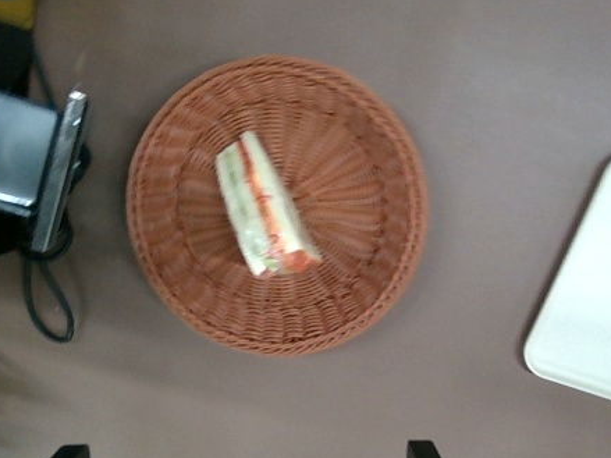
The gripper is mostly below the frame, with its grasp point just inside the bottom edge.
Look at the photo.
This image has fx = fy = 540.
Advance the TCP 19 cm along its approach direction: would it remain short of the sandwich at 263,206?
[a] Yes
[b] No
a
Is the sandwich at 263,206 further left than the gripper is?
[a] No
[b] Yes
b
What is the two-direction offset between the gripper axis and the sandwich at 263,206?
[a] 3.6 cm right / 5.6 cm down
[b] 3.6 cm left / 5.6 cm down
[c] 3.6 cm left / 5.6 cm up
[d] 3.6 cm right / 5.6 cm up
c
